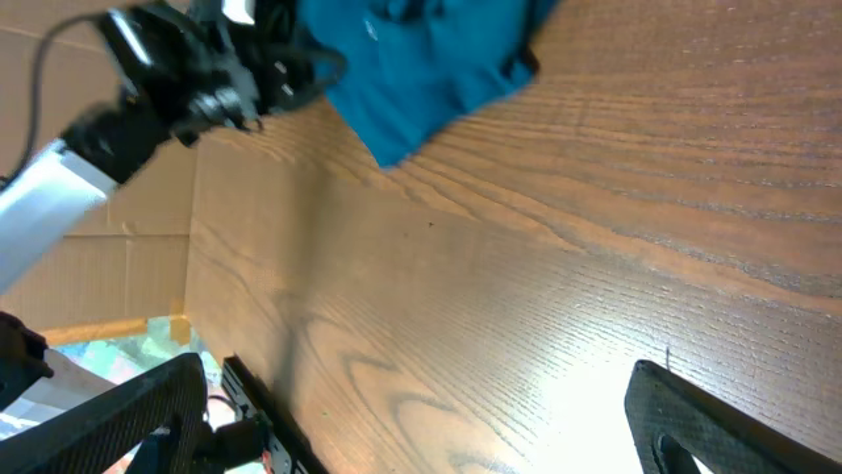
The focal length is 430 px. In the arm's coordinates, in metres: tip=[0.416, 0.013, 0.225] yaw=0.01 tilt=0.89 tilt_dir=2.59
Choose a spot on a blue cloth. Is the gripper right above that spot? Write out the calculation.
Blue cloth: at (430, 50)
Where the gripper would land: (698, 293)
Offset right in the image ≈ -0.200 m
Offset up in the image ≈ 0.199 m
Image right, in the arm's axes = (cos(yaw), sin(yaw)) = (cos(0.01), sin(0.01)) = (1.000, 0.010)
Image up, in the arm's axes = (-sin(yaw), cos(yaw)) = (-0.010, 1.000)
Move = offset right × image right + offset up × image up = -0.200 × (1.000, 0.010) + 0.199 × (-0.010, 1.000) = (-0.202, 0.197) m
Goal = tip + move = (0.416, 0.013) + (-0.202, 0.197) = (0.214, 0.210) m
Length of the move = √((-0.202)² + 0.197²) = 0.282 m
Lined up (within 0.02 m)? 0.282 ≥ 0.02, so no
